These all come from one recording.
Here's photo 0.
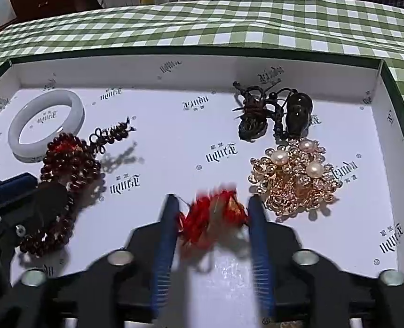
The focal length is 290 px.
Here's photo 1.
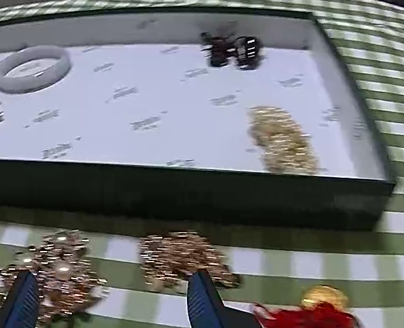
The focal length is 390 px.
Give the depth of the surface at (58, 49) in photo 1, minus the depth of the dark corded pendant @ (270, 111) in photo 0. 14 centimeters
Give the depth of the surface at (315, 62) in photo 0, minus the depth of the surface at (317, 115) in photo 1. -9 centimeters
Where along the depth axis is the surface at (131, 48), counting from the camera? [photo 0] 20 centimeters
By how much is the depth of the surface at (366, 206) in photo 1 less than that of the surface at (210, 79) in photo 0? 3 centimeters
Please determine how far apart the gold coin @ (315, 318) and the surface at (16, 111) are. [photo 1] 24 centimeters
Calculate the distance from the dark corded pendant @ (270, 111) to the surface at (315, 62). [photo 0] 4 centimeters
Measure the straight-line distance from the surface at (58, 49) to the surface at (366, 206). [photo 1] 28 centimeters
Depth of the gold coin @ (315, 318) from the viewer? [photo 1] 14 centimeters
